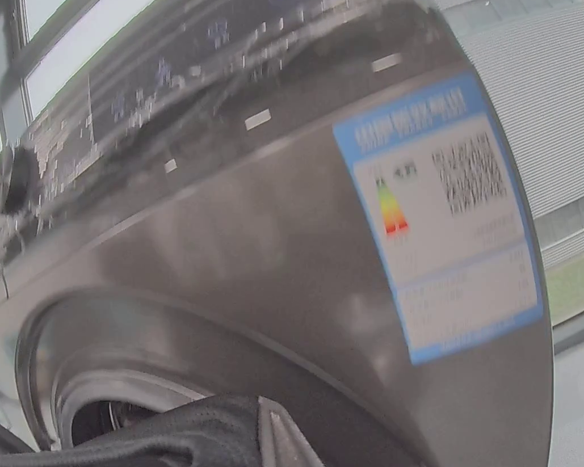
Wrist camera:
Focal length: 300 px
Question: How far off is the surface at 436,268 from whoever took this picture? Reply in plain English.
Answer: The surface at 436,268 appears at a camera distance of 12.1 centimetres.

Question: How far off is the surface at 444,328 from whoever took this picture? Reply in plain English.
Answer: The surface at 444,328 appears at a camera distance of 12.3 centimetres.

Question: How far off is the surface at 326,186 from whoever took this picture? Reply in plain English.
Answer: The surface at 326,186 appears at a camera distance of 12.6 centimetres.

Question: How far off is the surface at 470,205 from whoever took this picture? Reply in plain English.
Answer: The surface at 470,205 appears at a camera distance of 11.5 centimetres.

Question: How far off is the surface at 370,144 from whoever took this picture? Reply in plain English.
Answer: The surface at 370,144 appears at a camera distance of 12.0 centimetres.

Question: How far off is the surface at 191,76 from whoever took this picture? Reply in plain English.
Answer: The surface at 191,76 appears at a camera distance of 12.4 centimetres.

